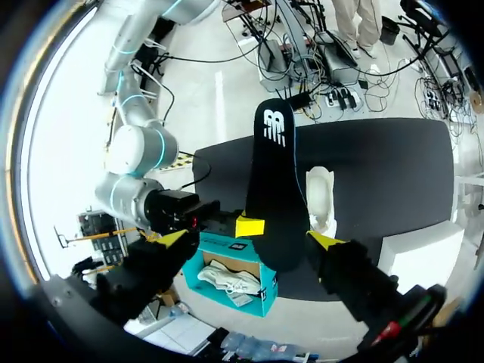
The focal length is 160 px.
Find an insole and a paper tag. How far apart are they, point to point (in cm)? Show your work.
Insole: pixel (274, 200), depth ≈ 20.7 cm
Paper tag: pixel (239, 299), depth ≈ 54.8 cm
Difference in the image plane ≈ 50.0 cm
Depth difference = 54.8 - 20.7 = 34.1 cm
Distance = √(difference in the image plane² + depth difference²) = √(50.0² + 34.1²) = 60.5 cm
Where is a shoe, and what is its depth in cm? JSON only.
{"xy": [240, 283], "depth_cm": 56.1}
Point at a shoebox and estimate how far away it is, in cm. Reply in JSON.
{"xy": [234, 252], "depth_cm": 49.3}
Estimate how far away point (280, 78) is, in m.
0.943
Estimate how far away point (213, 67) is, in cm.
167.6
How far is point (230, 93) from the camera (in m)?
1.560
